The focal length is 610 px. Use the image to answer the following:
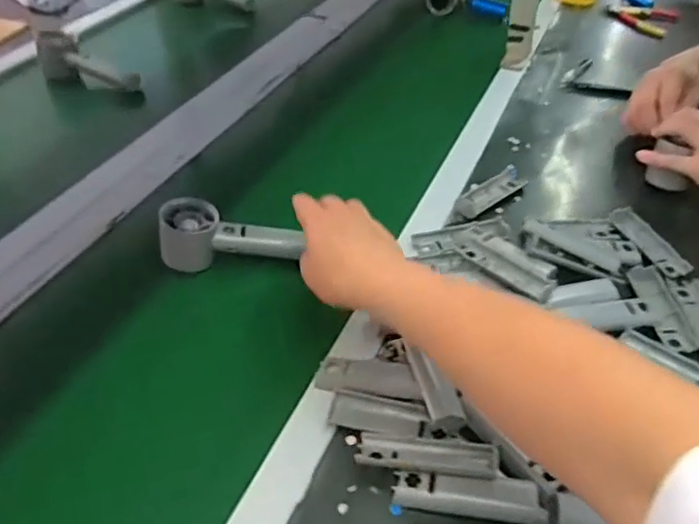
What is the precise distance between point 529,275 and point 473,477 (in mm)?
241

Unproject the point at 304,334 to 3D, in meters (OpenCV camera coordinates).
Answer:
(-0.042, 0.071, 0.580)

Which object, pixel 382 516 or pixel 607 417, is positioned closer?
pixel 607 417

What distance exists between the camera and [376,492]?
0.444 m

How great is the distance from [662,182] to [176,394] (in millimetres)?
644

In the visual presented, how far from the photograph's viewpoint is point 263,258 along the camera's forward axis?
640 mm

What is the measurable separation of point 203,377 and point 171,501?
0.109 metres

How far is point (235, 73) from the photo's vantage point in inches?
41.84

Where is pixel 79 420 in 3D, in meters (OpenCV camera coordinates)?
(-0.229, 0.136, 0.519)

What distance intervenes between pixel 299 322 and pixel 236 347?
0.209 feet

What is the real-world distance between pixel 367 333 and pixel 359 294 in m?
0.100

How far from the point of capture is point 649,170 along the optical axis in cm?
78.7

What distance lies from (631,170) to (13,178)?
99.6 cm

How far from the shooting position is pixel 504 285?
1.953 ft

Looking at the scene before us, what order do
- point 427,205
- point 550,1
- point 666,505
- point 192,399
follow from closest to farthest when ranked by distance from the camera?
point 666,505, point 192,399, point 427,205, point 550,1

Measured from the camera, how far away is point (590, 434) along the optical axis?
308 millimetres

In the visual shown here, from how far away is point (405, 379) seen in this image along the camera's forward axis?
0.510 meters

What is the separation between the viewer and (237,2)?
51.15 inches

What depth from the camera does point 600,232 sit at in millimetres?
699

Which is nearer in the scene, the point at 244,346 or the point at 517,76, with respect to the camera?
the point at 244,346

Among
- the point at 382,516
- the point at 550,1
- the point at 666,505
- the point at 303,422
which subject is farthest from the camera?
the point at 550,1

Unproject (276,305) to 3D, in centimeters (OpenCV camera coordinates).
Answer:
(-7.1, 4.4, 59.6)
